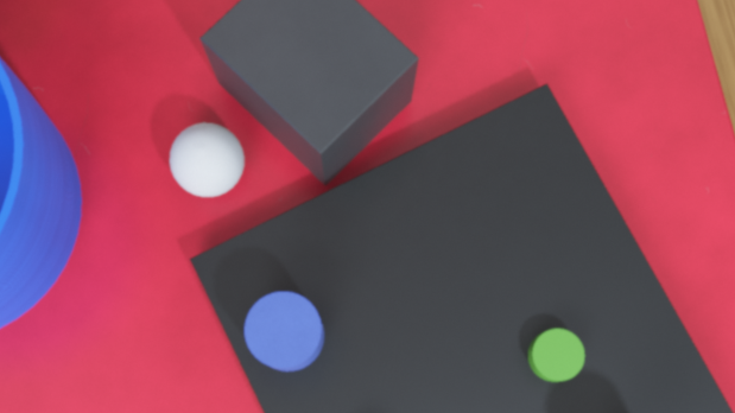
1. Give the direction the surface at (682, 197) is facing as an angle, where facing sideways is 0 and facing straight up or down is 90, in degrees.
90
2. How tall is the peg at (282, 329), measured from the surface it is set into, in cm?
3.1
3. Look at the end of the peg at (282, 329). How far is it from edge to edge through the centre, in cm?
3.2
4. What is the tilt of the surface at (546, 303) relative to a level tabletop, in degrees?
0
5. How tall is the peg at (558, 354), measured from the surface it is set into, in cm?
1.1
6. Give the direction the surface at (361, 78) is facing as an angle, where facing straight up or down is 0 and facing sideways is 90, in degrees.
0
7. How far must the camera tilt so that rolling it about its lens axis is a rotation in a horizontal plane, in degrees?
13
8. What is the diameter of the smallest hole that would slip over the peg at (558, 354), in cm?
2.3
